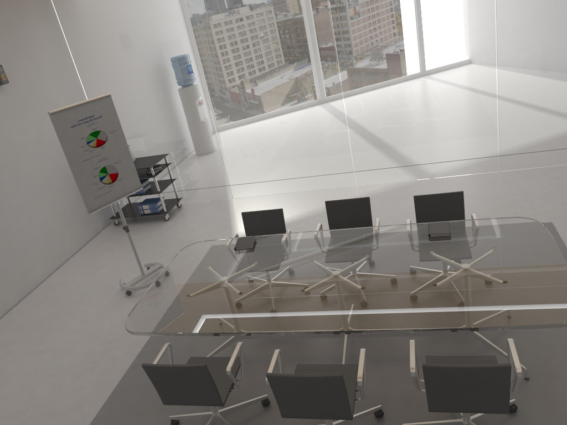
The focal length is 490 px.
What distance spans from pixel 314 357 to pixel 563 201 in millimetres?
3432

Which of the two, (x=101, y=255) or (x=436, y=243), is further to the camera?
(x=101, y=255)

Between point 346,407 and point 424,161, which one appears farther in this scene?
point 424,161

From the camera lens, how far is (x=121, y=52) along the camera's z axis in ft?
22.4

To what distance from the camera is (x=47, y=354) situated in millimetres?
4691

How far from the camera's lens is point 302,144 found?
22.5ft

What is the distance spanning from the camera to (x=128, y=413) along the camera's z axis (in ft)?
12.3

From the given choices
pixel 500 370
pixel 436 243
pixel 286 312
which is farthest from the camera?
pixel 436 243

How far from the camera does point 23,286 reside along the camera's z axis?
5865 mm

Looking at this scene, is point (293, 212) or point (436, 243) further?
point (293, 212)

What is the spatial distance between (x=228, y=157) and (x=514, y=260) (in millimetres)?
4680

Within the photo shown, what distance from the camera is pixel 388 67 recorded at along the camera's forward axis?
20.2ft

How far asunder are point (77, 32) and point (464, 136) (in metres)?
5.46

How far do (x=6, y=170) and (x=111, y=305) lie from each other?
211cm

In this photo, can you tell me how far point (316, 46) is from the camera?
6232 mm

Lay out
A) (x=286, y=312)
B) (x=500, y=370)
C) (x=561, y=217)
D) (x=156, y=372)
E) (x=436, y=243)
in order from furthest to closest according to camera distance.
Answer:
1. (x=561, y=217)
2. (x=436, y=243)
3. (x=286, y=312)
4. (x=156, y=372)
5. (x=500, y=370)

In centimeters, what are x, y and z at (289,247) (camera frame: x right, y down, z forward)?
(5, 29, 412)

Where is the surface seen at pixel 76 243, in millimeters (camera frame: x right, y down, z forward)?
(-2868, 434, 6810)

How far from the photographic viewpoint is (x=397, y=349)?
379cm

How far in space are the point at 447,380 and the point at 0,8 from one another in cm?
635

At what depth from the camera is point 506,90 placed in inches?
235

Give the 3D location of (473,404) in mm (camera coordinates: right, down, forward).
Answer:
(1001, 1015, 2591)

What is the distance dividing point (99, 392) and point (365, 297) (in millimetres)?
2382
